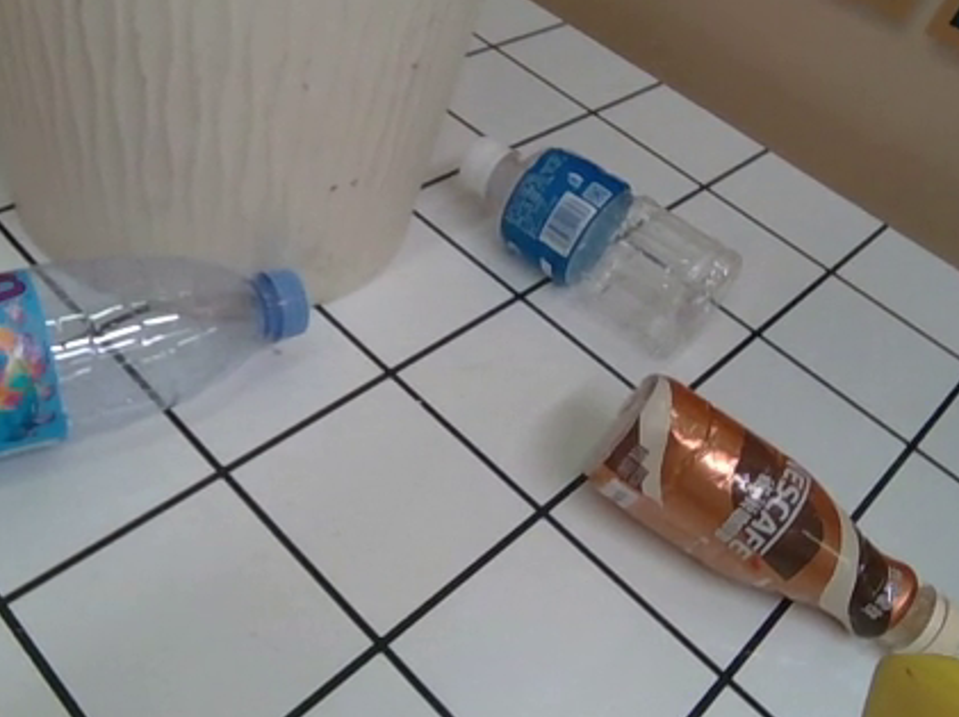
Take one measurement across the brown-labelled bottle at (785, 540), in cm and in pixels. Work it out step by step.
Actual span ≈ 5.1 cm
Endpoints: (754, 586), (824, 485)
Span in the image = sqrt((824 - 754)^2 + (586 - 485)^2) = 123 px
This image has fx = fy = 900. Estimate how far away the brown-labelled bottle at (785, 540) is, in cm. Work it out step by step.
Distance from the camera = focal length * actual span / span in the image = 900 * 5.1 / 123 = 37.3 cm
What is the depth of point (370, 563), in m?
0.37
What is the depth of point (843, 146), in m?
0.69
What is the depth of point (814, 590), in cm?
36.7
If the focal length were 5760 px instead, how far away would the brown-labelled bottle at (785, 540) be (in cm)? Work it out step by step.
Distance from the camera = focal length * actual span / span in the image = 5760 * 5.1 / 123 = 238.8 cm
